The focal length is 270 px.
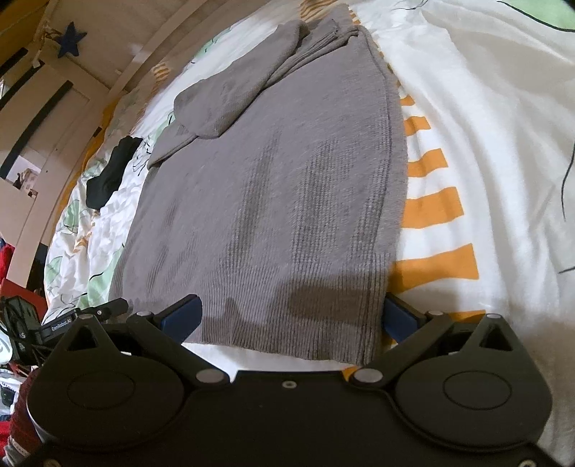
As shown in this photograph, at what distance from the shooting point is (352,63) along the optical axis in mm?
211

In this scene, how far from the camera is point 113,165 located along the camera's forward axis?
0.68m

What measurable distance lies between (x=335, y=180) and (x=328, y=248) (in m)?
0.04

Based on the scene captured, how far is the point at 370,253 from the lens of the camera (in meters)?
0.13

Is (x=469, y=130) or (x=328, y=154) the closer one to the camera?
(x=469, y=130)

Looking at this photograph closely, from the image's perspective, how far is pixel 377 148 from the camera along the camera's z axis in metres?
0.15

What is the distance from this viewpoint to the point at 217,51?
2.040ft

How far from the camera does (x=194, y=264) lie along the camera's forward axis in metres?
0.22

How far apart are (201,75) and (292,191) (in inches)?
26.22

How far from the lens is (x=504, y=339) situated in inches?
2.36

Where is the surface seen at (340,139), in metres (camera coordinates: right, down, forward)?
(0.035, -0.068, 0.176)

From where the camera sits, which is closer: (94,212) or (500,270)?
(500,270)

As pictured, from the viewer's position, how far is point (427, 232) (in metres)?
0.12

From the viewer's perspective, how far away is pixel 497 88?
0.11 m

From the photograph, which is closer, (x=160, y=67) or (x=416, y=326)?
(x=416, y=326)

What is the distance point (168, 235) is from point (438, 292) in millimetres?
270

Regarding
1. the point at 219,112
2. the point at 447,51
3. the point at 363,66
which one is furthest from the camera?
the point at 219,112

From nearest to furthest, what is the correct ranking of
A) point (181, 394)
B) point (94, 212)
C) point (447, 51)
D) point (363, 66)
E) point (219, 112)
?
point (181, 394), point (447, 51), point (363, 66), point (219, 112), point (94, 212)

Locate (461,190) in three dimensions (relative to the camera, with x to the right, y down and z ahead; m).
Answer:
(0.086, -0.023, 0.114)

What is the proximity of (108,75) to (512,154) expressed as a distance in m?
1.82

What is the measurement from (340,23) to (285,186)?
0.28 meters

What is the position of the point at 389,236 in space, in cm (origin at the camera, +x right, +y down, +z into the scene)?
(5.0, 0.0, 12.9)

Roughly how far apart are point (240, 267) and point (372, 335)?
0.10 metres
